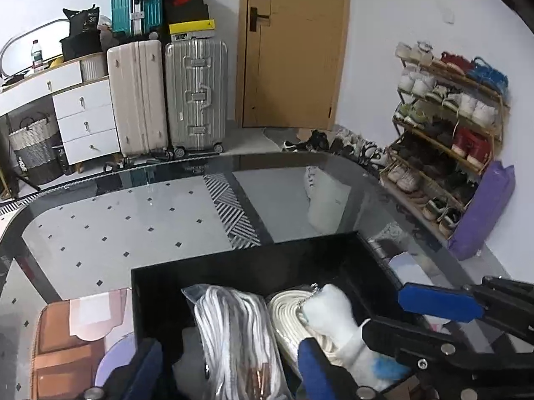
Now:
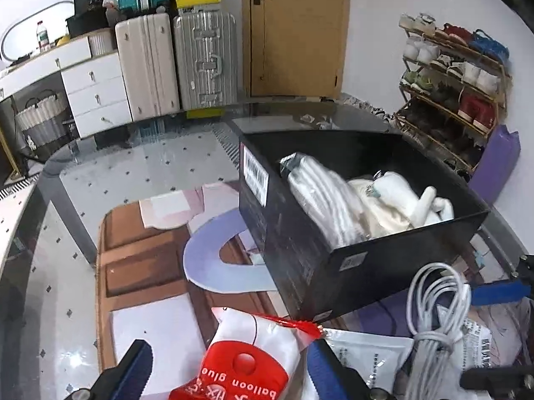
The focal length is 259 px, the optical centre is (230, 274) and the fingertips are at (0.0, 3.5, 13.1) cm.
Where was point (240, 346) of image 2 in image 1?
out of view
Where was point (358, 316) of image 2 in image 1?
out of view
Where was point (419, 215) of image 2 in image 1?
[349, 352]
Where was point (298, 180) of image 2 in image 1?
[200, 317]
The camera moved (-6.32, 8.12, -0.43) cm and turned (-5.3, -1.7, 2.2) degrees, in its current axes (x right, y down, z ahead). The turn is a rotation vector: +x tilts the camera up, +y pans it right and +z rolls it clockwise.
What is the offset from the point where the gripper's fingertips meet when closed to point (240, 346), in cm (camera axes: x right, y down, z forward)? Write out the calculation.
Same point in image 1: out of view, so can't triangulate
Depth ≈ 12.5 cm
Right of the camera = (x - centre x) * depth / focal length = (240 - 230) * 12.5 / 259 = 0.5 cm
Down from the camera = (y - centre y) * depth / focal length = (346 - 274) * 12.5 / 259 = 3.5 cm
Offset = (right, down, depth) - fingertips = (0.5, 3.5, 12.5) - (0.0, 3.5, 13.1) = (0.5, 0.0, -0.6) cm
Between the fingers? yes
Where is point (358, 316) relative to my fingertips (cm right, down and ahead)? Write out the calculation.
Same point in image 1: out of view, so can't triangulate
Depth ≈ 15.6 cm
Right of the camera ≈ 8.6 cm
Down from the camera ≈ 2.8 cm
Offset = (right, down, depth) - fingertips = (8.6, 2.8, 15.6) - (0.0, 3.5, 13.1) = (8.6, -0.7, 2.5) cm
Between the fingers? no
